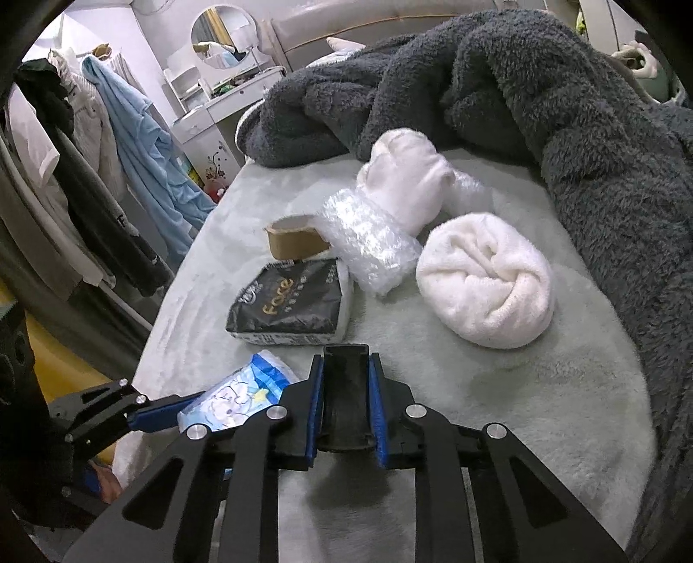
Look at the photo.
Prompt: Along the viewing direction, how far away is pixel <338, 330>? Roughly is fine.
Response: Approximately 5 in

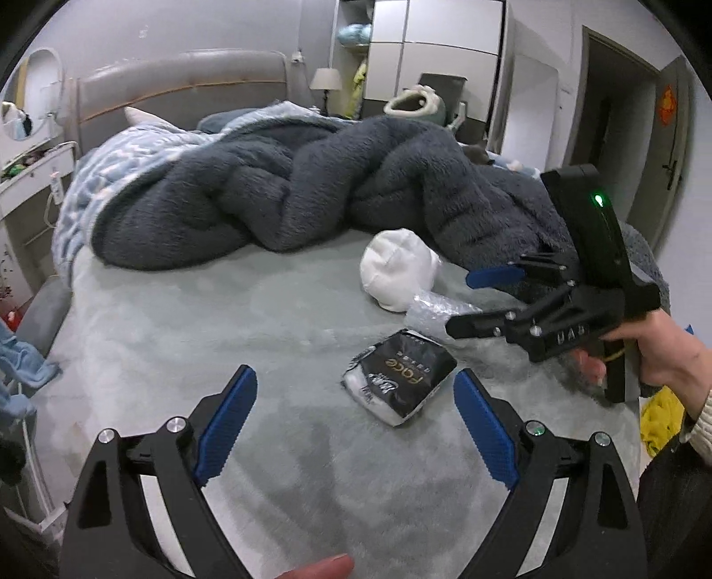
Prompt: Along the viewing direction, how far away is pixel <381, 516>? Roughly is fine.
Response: Approximately 5 in

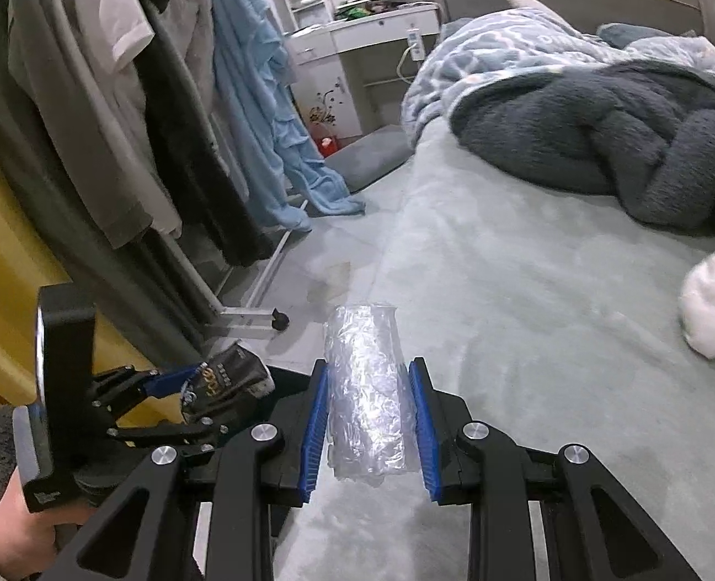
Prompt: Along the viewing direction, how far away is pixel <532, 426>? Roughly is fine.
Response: Approximately 7 in

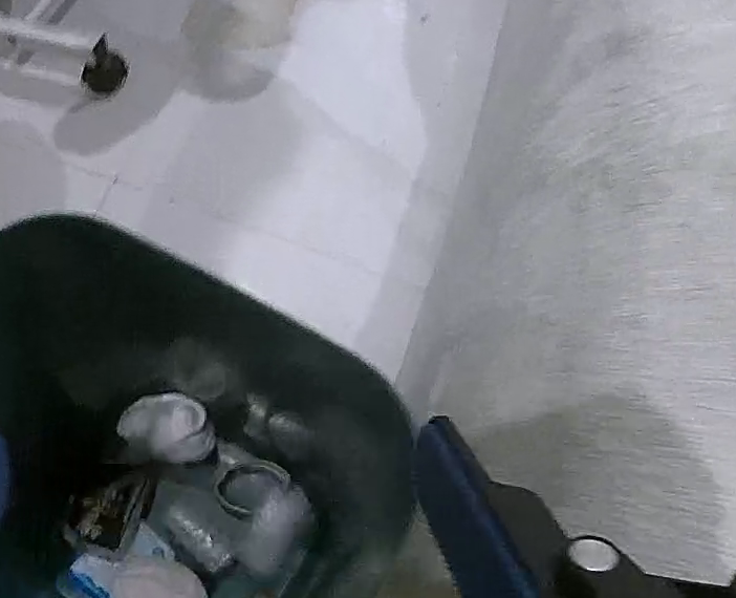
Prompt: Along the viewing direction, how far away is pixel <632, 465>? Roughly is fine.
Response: Approximately 5 in

